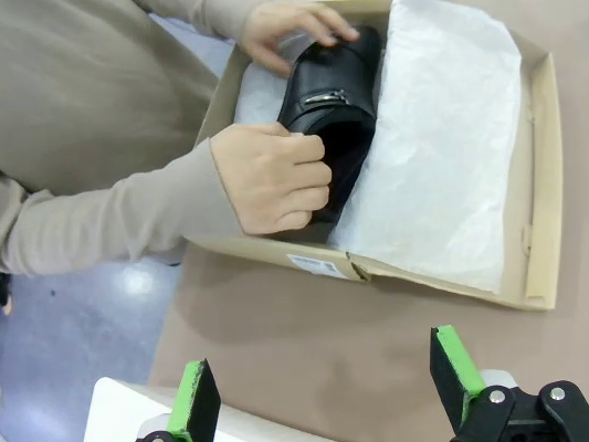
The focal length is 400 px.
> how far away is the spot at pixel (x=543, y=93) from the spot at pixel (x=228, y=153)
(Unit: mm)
407
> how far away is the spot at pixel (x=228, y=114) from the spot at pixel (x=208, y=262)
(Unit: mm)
200
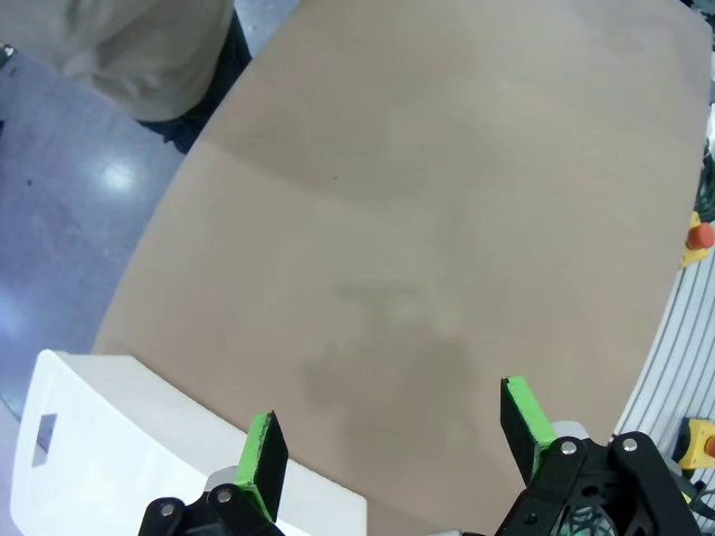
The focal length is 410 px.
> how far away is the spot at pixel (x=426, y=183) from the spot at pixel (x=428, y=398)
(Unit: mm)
227
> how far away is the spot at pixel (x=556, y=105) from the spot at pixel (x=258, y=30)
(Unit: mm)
1498
